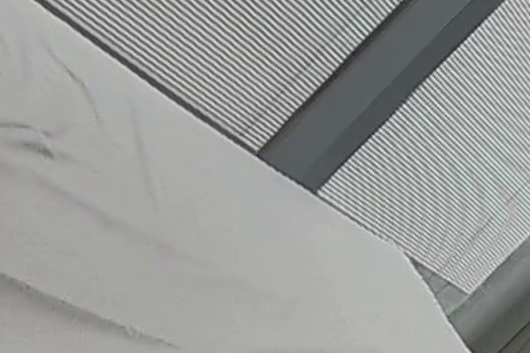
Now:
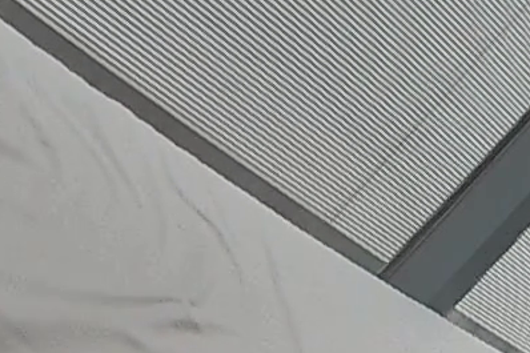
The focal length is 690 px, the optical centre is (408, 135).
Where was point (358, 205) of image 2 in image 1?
[236, 88]
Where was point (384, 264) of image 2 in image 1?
[258, 143]
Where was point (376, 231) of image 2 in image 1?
[252, 111]
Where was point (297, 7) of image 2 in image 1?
out of view
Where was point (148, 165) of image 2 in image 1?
[22, 25]
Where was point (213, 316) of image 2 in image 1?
[67, 148]
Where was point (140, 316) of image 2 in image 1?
out of view
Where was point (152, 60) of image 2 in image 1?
out of view
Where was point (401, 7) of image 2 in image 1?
out of view
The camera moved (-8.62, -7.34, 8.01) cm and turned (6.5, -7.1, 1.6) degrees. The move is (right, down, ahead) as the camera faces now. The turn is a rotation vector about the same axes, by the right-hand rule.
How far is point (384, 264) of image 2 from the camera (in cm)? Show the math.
Match in image 1: (258, 143)
Lens distortion: small
With the camera's turn undone = (258, 143) rotated by (-6.5, 7.1, -1.6) degrees = (346, 224)
Disparity in y = 224 - 264 = -40 px
Pixels from centre = 224 - 135 = 89 px
Depth = (focal length * move down - pixels from centre * move ahead) / disparity = (690 * (-7.34) - 89 * 8.01) / (-40) = (-5064.6 - 712.89) / (-40) = -5777.49 / (-40) = 144.4 cm
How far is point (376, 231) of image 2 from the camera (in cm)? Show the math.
Match in image 1: (252, 111)
Lens distortion: small
With the camera's turn undone = (252, 111) rotated by (-6.5, 7.1, -1.6) degrees = (340, 192)
Disparity in y = 192 - 231 = -39 px
Pixels from centre = 192 - 135 = 57 px
Depth = (focal length * move down - pixels from centre * move ahead) / disparity = (690 * (-7.34) - 57 * 8.01) / (-39) = (-5064.6 - 456.57) / (-39) = -5521.17 / (-39) = 141.6 cm
